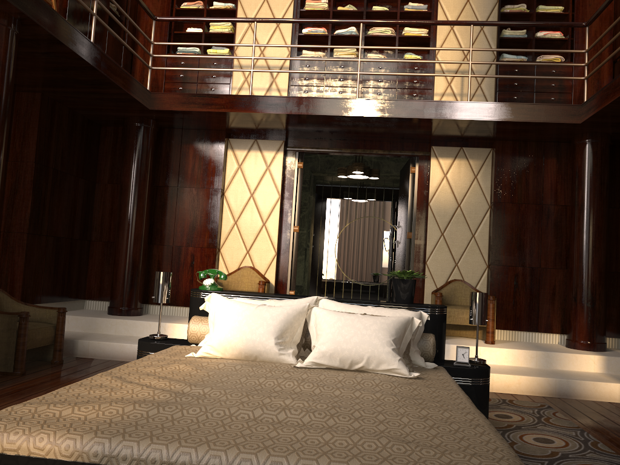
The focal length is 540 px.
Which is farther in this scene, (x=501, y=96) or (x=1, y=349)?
(x=501, y=96)

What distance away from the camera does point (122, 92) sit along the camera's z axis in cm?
448

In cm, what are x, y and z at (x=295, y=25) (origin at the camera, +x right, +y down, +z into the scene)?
(-16, -222, 575)

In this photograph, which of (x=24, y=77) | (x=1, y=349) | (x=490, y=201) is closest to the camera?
(x=1, y=349)

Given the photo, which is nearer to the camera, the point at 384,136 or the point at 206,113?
the point at 206,113

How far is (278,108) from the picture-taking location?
190 inches

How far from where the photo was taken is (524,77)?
15.3 ft

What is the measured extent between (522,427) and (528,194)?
273 cm

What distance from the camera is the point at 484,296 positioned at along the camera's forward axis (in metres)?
2.96

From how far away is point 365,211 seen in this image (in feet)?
24.1

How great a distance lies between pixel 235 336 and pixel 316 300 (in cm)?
70

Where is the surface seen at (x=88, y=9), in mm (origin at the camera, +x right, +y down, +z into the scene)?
(-1606, -1614, 3895)

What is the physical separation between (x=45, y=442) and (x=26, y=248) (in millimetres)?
3686

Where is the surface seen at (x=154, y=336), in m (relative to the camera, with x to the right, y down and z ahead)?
(-0.89, 0.60, 3.08)

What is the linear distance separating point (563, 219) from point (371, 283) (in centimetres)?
278

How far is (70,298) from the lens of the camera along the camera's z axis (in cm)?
527

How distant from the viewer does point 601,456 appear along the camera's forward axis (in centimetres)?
263

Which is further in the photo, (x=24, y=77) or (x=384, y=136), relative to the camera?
(x=384, y=136)

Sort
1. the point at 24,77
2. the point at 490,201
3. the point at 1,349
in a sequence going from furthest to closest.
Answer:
the point at 490,201 → the point at 24,77 → the point at 1,349

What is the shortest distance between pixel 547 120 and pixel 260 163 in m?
2.73

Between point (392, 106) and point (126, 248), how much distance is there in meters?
2.82

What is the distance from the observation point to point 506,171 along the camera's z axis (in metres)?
5.21

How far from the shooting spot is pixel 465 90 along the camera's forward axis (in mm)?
5400
